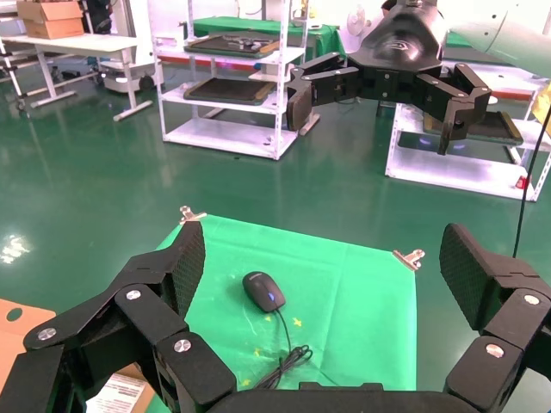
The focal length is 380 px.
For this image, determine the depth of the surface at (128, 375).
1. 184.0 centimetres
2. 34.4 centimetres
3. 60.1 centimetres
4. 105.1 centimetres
3
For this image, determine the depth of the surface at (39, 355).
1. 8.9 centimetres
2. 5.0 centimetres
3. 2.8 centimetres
1
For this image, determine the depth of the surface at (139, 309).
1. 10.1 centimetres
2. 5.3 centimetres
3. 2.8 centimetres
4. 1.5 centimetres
1
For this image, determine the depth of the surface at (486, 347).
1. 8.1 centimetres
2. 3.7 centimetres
1
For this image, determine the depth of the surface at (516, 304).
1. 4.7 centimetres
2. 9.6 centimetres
2
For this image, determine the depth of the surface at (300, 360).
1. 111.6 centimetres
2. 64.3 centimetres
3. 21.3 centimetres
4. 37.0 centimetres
2
